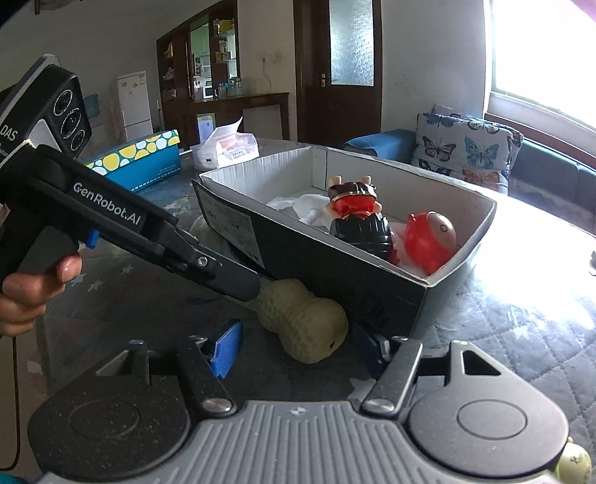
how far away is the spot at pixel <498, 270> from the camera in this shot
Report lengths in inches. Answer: Close to 9.7 inches.
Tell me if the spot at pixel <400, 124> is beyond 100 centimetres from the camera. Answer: yes
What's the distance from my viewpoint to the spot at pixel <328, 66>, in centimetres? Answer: About 214.8 centimetres from the camera.
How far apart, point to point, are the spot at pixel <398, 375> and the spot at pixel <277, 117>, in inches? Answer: ~110.3 inches
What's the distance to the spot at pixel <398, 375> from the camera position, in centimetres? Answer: It's roughly 6.8 centimetres from the lens.
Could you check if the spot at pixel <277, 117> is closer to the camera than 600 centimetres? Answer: yes
